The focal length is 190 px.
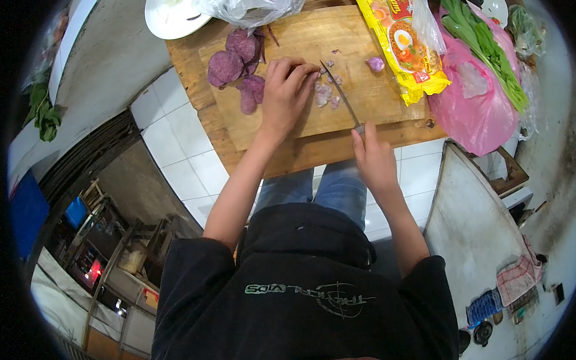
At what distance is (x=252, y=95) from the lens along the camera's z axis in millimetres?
310

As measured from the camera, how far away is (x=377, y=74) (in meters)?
0.269

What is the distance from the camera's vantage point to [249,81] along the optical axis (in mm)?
292

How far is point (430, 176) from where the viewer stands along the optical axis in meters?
1.283

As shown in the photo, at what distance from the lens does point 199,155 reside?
144.6 centimetres

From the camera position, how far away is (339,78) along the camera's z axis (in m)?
0.286

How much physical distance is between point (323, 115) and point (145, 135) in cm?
152.9

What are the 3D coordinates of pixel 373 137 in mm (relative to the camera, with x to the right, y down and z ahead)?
(145, -72, 300)

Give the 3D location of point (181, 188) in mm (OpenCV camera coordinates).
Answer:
(-996, 81, 1605)

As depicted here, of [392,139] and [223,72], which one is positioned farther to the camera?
[392,139]

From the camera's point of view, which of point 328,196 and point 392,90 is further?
point 328,196

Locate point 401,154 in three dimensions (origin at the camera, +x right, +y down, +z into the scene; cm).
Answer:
(78.6, -17.9, 116.8)

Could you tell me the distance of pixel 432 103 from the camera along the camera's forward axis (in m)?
0.291

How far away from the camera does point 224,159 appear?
45.8 centimetres

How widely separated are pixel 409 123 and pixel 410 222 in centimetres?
21.6

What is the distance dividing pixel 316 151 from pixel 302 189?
0.195 meters

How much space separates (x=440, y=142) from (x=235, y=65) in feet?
4.999

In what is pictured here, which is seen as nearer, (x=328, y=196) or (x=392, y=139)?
(x=392, y=139)

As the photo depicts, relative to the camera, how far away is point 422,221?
156.1 centimetres

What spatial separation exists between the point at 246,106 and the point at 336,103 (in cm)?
16.1

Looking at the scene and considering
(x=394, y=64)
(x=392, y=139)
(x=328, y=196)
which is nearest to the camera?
(x=394, y=64)

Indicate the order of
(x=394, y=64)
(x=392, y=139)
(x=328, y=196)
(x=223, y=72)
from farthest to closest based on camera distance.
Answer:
1. (x=328, y=196)
2. (x=392, y=139)
3. (x=223, y=72)
4. (x=394, y=64)

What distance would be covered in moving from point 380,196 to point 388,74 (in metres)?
0.220
